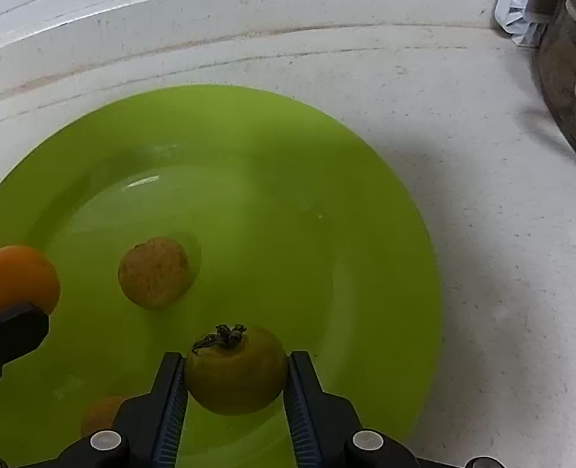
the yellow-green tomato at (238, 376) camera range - 10.3 centimeters
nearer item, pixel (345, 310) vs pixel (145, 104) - pixel (345, 310)
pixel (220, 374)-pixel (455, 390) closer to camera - pixel (220, 374)
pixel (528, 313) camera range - 16.7 centimeters
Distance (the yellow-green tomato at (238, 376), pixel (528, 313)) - 14.3 centimeters
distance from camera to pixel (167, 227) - 18.1 centimeters
